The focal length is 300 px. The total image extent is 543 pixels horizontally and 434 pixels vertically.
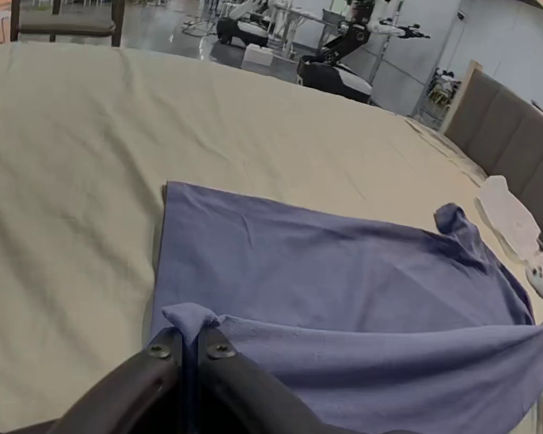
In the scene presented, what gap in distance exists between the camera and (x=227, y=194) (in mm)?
373

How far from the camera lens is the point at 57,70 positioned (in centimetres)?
50.1

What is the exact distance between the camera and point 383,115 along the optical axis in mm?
1081

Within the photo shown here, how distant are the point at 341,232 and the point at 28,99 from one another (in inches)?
22.11

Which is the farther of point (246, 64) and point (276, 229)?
point (246, 64)

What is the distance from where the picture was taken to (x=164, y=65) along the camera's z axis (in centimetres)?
70.9

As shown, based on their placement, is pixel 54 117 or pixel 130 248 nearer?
pixel 130 248

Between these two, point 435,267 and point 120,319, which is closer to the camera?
point 120,319

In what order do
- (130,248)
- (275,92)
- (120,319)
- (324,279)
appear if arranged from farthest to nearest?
1. (275,92)
2. (324,279)
3. (130,248)
4. (120,319)

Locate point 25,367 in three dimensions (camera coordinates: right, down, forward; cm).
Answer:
(-16.3, 11.3, 14.4)

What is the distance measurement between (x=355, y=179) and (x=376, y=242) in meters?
0.160

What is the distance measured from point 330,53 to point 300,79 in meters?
0.389

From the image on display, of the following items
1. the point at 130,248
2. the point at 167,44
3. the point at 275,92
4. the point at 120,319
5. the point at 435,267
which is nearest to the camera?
the point at 120,319

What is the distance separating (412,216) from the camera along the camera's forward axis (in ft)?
1.746

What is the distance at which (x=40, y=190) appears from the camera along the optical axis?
259mm

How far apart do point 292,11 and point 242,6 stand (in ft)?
2.264

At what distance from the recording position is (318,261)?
1.143 ft

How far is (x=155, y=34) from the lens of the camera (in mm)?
3253

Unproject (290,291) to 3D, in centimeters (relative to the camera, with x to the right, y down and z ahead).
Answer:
(2.0, 7.4, 29.8)

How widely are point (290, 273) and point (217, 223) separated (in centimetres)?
9.6

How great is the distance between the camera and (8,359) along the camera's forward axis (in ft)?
0.460

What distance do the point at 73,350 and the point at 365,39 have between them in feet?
9.960

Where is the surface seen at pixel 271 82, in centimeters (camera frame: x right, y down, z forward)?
(1.5, -41.3, 87.9)
